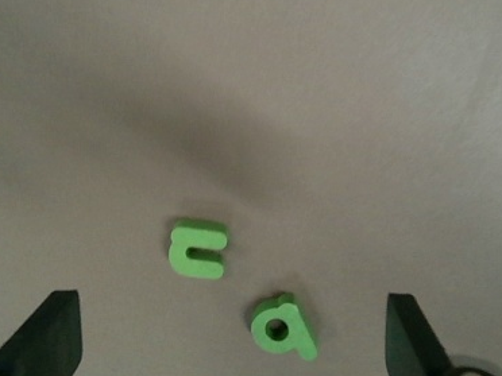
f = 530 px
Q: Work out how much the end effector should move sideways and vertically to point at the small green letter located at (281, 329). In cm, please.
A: Right: 1.7 cm; down: 3.8 cm
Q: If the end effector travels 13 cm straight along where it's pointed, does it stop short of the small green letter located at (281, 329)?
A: Nope
